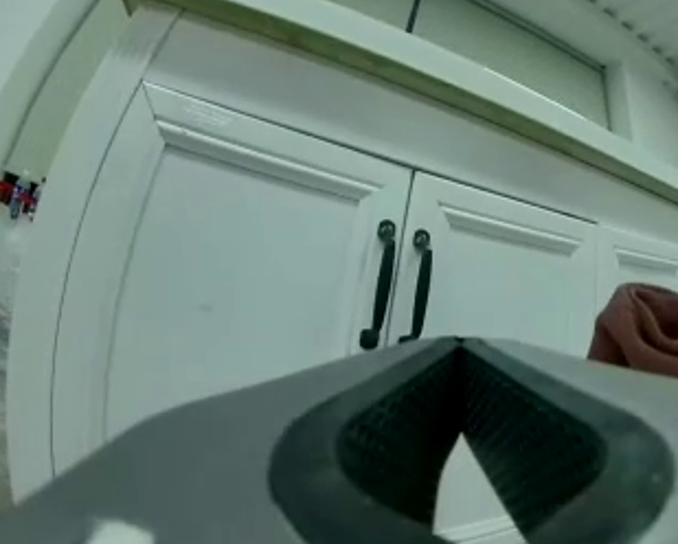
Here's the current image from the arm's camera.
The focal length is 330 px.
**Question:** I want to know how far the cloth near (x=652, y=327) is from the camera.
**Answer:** 11.0 cm

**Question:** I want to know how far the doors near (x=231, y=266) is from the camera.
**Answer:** 31.3 cm

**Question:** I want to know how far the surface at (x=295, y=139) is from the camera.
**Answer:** 31.6 cm

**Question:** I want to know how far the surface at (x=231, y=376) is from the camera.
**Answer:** 31.2 cm

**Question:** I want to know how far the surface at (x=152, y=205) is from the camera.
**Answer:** 29.9 cm

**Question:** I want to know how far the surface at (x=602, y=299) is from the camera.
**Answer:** 37.6 cm

